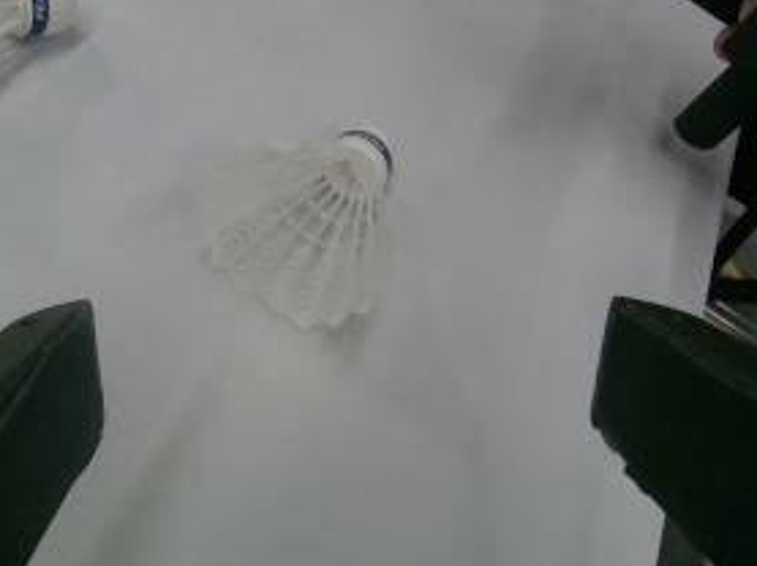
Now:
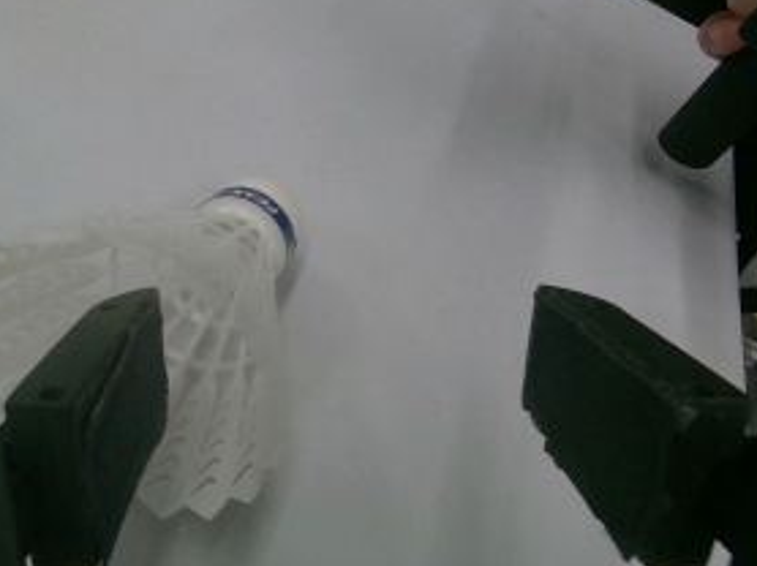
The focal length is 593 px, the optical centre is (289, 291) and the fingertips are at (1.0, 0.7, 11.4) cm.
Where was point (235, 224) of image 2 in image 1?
[359, 155]
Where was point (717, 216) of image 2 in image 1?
[710, 192]
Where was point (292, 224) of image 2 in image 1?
[392, 158]
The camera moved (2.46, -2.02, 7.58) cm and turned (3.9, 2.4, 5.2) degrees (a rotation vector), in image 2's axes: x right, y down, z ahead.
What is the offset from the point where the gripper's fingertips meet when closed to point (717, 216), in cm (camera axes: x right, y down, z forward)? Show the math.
Same point in image 1: (710, 192)
Lens distortion: small
Without the rotation = (710, 192) rotated by (-3.9, -2.4, -5.2) degrees = (661, 200)
Parallax in x = 661 − 717 = -56 px
Pixels from centre = 661 − 289 = 372 px
Depth = (focal length × move right − pixels from centre × move ahead) ÷ parallax = (593 × 2.46 − 372 × 7.58) ÷ (-56) = (1458.78 − 2819.76) ÷ (-56) = -1360.98 ÷ (-56) = 24.3 cm
Right of the camera ≈ 17.7 cm
Down from the camera ≈ -3.1 cm
From the fingertips = (right, down, depth) − fingertips = (17.7, -3.1, 24.3) − (1.0, 0.7, 11.4) = (16.7, -3.8, 12.9) cm
Between the fingers? no
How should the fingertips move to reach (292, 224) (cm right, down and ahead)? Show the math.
Same point in image 1: (392, 158)
Lens distortion: small
Without the rotation = (392, 158) rotated by (-3.9, -2.4, -5.2) degrees = (355, 193)
Parallax in x = 355 − 292 = 63 px
Pixels from centre = 355 − 289 = 66 px
Depth = (focal length × move right − pixels from centre × move ahead) ÷ parallax = (593 × 2.46 − 66 × 7.58) ÷ 63 = (1458.78 − 500.28) ÷ 63 = 958.5 ÷ 63 = 15.2 cm
Right of the camera = (x − centre x) × depth ÷ focal length = (292 − 289) × 15.2 ÷ 593 = 0.1 cm
Down from the camera = (y − centre y) × depth ÷ focal length = (224 − 291) × 15.2 ÷ 593 = -1.7 cm
From the fingertips = (right, down, depth) − fingertips = (0.1, -1.7, 15.2) − (1.0, 0.7, 11.4) = (-0.9, -2.4, 3.8) cm
Between the fingers? no
